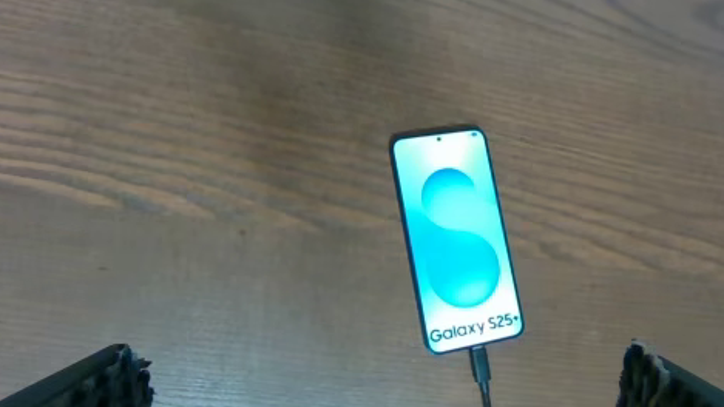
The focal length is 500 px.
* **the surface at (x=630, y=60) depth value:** 42.3 centimetres.
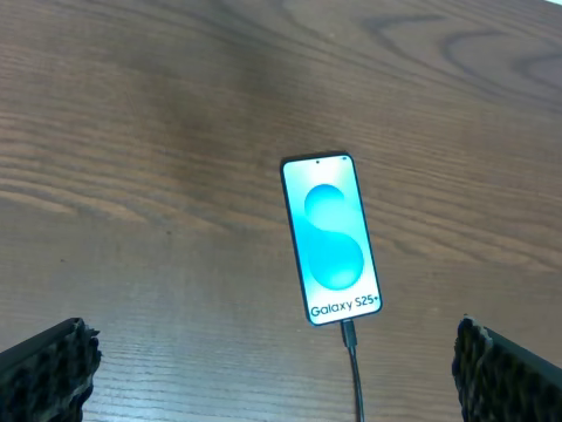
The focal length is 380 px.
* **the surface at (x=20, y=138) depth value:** 32.4 centimetres.
